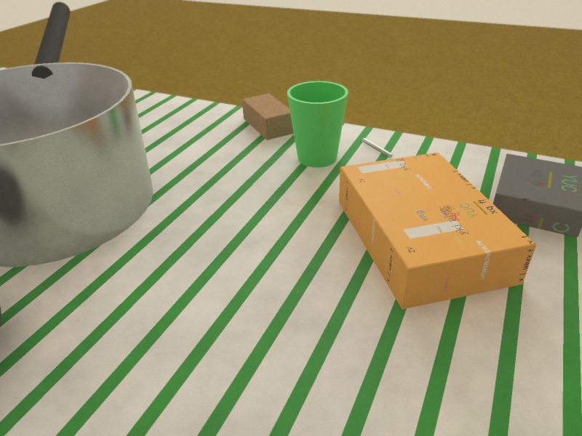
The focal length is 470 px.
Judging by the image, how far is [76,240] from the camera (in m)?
0.415

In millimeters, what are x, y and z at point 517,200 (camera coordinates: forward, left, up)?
(427, -205, 16)

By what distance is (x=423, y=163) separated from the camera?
454 millimetres

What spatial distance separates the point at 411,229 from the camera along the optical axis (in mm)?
370

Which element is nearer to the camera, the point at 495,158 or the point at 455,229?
the point at 455,229

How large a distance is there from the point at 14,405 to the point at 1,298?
0.112 m

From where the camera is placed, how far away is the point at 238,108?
0.681 m

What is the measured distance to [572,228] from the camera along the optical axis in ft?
1.374

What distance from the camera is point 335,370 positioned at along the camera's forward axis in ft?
1.038

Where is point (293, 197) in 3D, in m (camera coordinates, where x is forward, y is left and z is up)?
(0.489, -0.003, 0.021)

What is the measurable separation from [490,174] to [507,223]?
0.157m

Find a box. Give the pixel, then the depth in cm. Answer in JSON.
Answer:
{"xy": [268, 116], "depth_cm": 58.4}

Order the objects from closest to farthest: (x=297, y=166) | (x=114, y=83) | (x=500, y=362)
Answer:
(x=500, y=362), (x=114, y=83), (x=297, y=166)

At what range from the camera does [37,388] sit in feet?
1.023

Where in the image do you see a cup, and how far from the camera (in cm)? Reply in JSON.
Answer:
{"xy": [317, 120], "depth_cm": 49.6}

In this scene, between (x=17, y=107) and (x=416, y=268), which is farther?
(x=17, y=107)

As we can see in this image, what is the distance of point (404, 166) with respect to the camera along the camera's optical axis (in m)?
0.449

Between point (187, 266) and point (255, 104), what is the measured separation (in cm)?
28.7

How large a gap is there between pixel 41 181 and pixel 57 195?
0.018 metres
